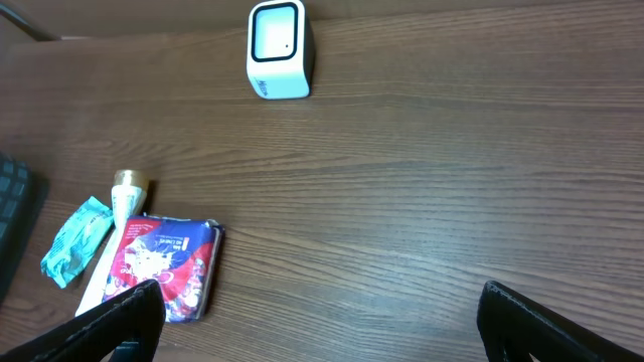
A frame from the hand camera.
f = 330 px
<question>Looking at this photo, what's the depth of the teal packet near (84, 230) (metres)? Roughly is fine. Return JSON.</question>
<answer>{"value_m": 0.50}</answer>
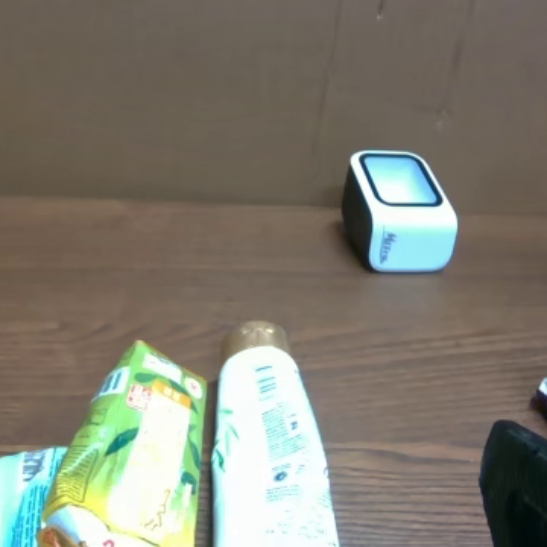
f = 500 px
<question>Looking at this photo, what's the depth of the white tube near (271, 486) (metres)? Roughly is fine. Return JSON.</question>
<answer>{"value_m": 0.24}</answer>
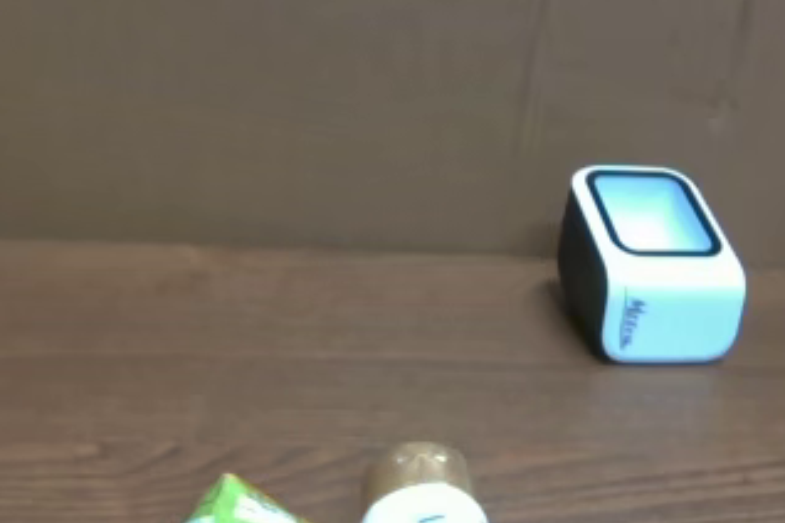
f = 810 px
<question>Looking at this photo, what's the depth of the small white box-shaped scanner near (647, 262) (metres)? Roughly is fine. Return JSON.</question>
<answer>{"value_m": 0.48}</answer>
